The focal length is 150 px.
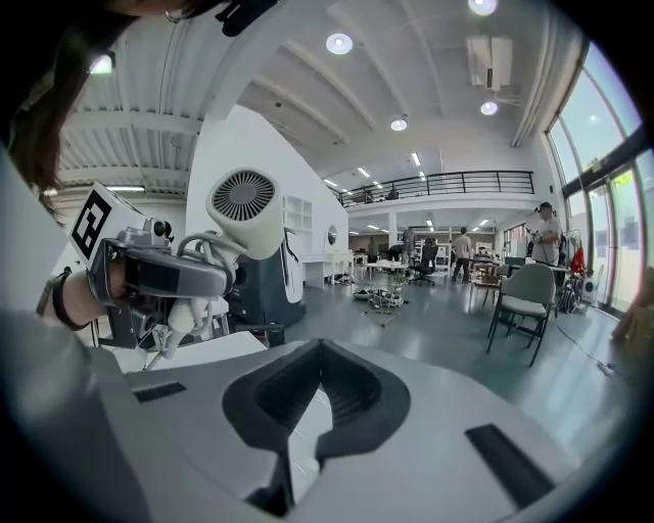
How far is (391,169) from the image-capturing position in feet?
22.57

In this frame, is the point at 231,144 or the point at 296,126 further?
the point at 296,126

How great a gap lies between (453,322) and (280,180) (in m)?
3.51

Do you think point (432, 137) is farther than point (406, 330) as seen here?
Yes

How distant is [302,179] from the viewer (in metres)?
3.15

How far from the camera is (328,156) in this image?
6526 millimetres

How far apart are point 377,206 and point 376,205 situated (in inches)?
2.25

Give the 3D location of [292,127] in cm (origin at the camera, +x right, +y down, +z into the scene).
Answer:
(-130.7, -543.1, 490.2)

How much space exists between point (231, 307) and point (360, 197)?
6.36 metres

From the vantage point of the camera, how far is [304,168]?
3.17m

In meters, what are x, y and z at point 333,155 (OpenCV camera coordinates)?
(0.383, -5.053, 6.390)

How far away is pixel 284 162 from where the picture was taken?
8.989ft

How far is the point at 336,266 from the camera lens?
3911mm

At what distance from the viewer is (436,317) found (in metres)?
1.66

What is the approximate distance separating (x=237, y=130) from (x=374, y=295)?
10.835ft

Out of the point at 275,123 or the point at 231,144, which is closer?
the point at 231,144

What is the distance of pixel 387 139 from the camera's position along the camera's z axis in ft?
16.58

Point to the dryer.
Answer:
(245, 208)
